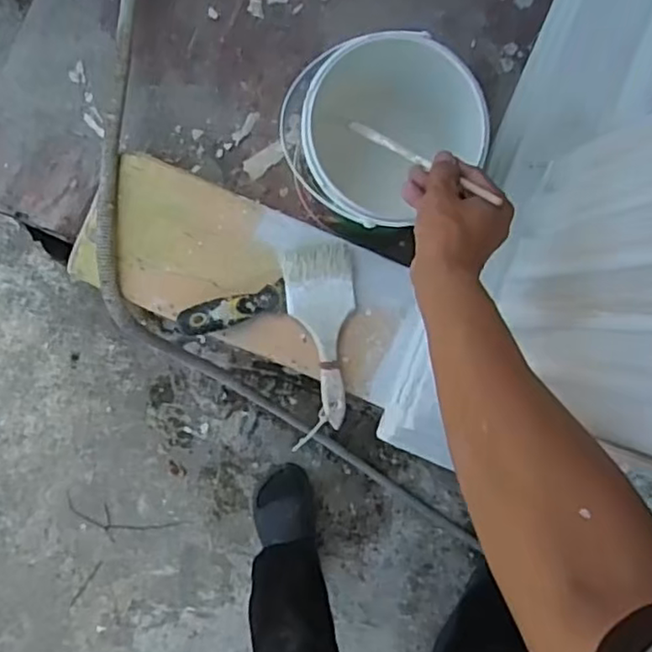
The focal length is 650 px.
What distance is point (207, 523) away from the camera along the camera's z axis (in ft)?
3.867

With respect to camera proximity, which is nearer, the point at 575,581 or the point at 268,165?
the point at 575,581

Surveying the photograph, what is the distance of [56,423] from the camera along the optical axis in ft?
3.735

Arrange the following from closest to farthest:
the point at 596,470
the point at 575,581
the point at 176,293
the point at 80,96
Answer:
the point at 575,581, the point at 596,470, the point at 176,293, the point at 80,96

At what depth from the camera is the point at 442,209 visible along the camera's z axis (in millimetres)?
491

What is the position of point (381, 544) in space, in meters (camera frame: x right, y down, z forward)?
(0.106, 0.416, 1.232)

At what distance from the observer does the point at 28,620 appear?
1.152 metres

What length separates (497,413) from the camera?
0.392 metres

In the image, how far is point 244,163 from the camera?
2.595 feet

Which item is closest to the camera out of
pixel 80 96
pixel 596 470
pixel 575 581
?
pixel 575 581

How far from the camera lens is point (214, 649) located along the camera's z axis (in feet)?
3.905

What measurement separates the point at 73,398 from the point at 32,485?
16.8 cm

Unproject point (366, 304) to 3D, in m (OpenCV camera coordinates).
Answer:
(0.046, -0.024, 0.724)

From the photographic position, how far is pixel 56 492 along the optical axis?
1.144 m

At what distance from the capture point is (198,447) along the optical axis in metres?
1.174

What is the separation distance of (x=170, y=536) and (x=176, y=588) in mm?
98

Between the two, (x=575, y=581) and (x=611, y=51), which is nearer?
(x=575, y=581)

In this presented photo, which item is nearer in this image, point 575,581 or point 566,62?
point 575,581

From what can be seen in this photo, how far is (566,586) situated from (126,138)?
676 millimetres

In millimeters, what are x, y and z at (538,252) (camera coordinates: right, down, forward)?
(214, -74, 653)

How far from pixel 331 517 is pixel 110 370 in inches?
19.12

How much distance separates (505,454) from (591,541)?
0.064 m

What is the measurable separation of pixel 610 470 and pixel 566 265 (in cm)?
27.0
